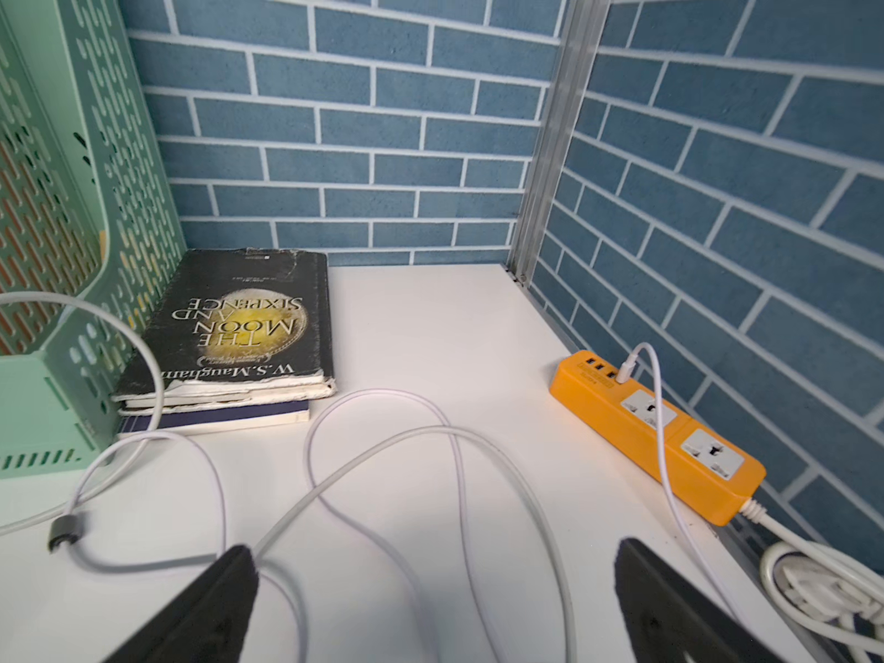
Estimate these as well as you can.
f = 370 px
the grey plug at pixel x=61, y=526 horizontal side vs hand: left
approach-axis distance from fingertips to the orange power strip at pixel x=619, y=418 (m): 0.191
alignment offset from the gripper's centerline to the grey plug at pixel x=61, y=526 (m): left by 0.212, down by 0.096
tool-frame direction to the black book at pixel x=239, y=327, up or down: down
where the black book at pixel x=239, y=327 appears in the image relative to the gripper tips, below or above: above
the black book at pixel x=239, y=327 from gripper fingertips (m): 0.299
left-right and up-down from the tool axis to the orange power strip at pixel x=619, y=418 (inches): right by 6.3, down by 4.1
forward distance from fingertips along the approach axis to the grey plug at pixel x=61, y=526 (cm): 8.4
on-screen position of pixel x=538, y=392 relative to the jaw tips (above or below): above
